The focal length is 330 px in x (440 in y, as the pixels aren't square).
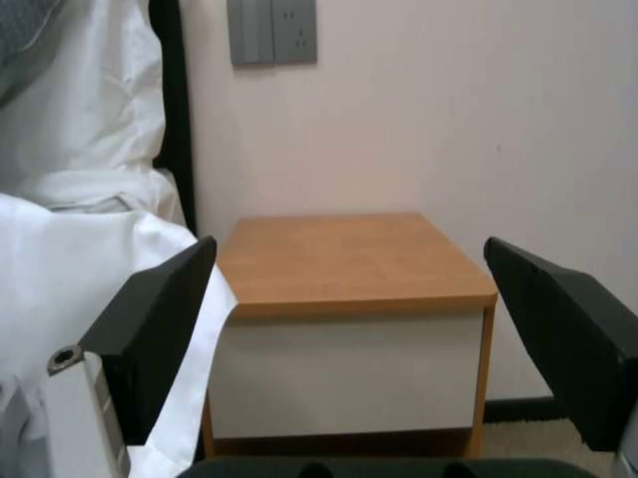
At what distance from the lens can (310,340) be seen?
0.405 m

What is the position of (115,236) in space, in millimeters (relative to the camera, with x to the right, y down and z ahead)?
(-99, -1, 156)

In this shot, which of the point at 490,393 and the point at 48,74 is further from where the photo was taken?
the point at 490,393

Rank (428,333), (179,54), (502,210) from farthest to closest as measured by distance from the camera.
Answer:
1. (502,210)
2. (179,54)
3. (428,333)

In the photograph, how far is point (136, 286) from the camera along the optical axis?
3.37 inches

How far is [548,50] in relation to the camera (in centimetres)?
65.7

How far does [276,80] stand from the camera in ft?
2.124

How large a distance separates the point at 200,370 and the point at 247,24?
1.960 ft

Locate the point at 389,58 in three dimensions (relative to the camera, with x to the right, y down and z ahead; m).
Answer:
(0.138, -0.272, 0.648)

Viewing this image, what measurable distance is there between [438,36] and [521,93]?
0.654ft

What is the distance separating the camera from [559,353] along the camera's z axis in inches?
3.40

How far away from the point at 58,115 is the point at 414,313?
495 mm

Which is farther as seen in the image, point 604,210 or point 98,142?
point 604,210

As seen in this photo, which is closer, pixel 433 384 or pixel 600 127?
pixel 433 384

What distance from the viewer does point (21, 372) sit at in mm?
129

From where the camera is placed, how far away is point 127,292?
0.084 metres

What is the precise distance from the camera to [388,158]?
68.7cm

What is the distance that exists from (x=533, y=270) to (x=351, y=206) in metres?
0.611

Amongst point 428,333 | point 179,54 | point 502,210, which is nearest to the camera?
point 428,333

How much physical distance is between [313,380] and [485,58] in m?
0.587

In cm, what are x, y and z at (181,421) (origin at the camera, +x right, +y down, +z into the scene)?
(-6.0, 5.9, 14.1)

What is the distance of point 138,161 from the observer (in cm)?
49.4

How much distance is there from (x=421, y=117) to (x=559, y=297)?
2.097ft
